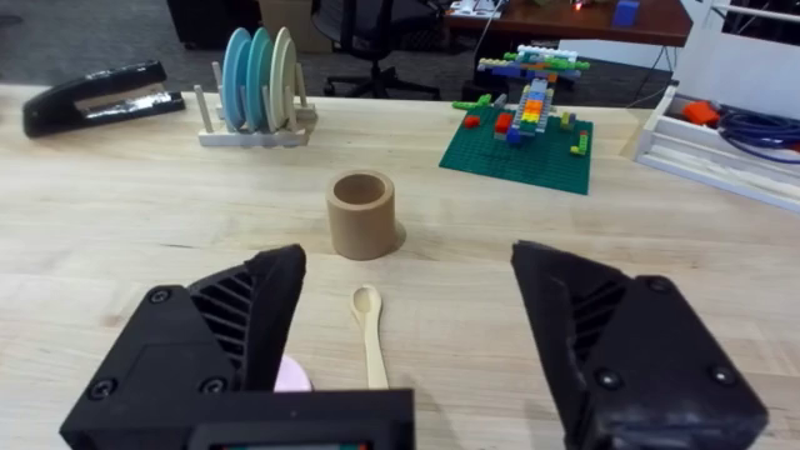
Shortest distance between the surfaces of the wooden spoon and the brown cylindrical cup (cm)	3 cm
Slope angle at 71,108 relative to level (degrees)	89°
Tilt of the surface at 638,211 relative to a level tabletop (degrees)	0°
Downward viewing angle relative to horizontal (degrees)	41°
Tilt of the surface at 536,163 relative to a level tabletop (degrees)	1°
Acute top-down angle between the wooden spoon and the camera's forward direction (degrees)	5°
